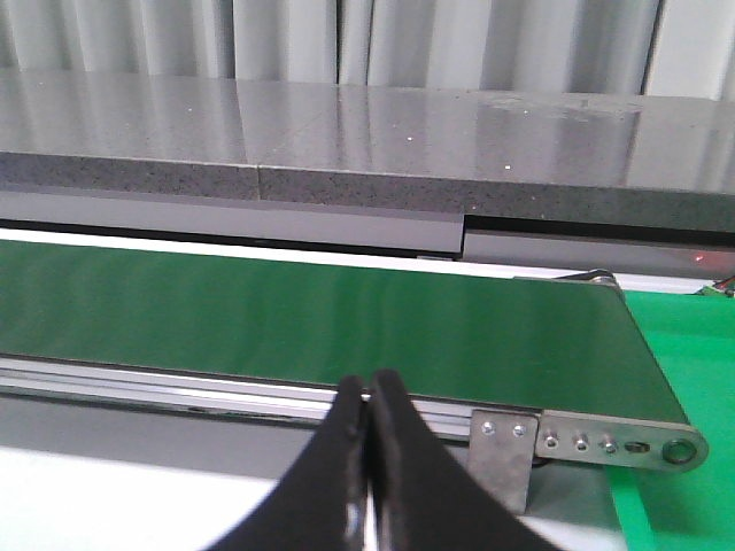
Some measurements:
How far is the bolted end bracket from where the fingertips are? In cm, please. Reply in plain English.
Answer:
My estimate: 20.4 cm.
